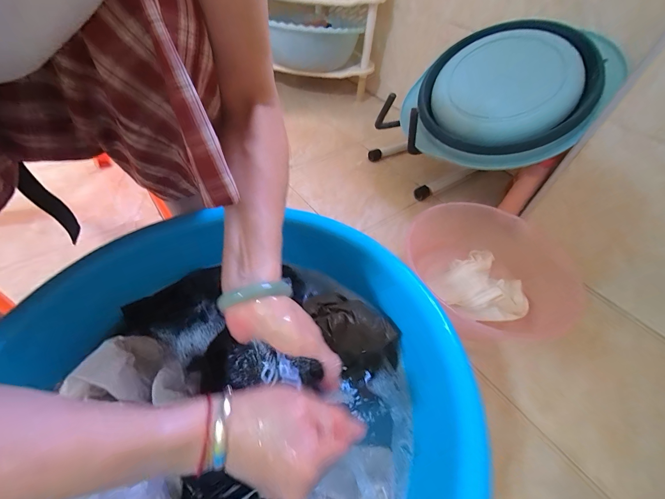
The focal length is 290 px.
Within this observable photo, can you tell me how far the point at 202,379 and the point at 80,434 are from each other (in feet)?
0.646

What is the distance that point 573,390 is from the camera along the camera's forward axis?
0.475 m

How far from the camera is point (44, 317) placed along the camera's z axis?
1.142 feet

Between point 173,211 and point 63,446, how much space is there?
1.152 feet

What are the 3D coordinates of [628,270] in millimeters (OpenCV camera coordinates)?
(557, 40, 554)

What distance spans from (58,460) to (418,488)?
314 millimetres

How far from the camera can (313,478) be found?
0.213m

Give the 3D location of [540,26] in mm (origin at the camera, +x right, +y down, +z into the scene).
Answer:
(424, -455, 601)

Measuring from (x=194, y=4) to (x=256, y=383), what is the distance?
30.2cm

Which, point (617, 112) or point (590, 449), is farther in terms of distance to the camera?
point (617, 112)

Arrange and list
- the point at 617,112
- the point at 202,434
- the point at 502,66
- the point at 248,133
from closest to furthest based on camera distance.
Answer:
1. the point at 202,434
2. the point at 248,133
3. the point at 617,112
4. the point at 502,66

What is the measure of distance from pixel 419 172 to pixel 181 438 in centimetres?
86.5

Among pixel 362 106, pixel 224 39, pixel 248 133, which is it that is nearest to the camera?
pixel 224 39

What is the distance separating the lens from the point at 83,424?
189 mm

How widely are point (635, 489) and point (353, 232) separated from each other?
0.515 m

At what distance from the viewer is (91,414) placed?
19.5cm

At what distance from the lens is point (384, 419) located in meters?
0.364

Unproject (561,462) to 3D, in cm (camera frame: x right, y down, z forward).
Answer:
(31.8, 29.7, 41.0)

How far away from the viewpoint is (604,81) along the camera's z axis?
53.7cm

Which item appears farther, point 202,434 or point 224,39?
point 224,39

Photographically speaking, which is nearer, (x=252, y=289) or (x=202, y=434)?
(x=202, y=434)

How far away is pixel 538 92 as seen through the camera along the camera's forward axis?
58.6cm

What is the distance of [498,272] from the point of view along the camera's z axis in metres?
0.638
